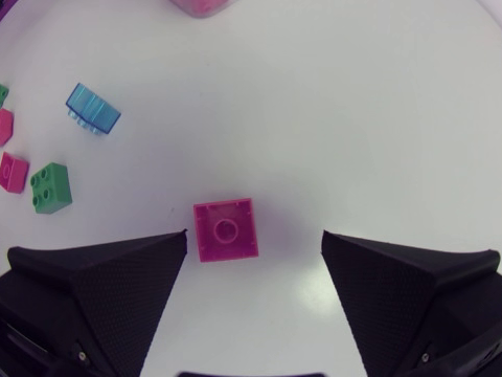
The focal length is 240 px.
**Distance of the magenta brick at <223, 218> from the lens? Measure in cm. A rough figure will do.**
From where the picture was taken, the magenta brick at <223, 218> is about 13 centimetres away.

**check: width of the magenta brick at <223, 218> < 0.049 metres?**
Yes

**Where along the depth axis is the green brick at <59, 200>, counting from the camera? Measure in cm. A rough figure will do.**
The depth of the green brick at <59, 200> is 13 centimetres.

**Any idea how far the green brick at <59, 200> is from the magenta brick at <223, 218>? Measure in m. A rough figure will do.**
The estimated distance from the magenta brick at <223, 218> to the green brick at <59, 200> is 0.13 metres.

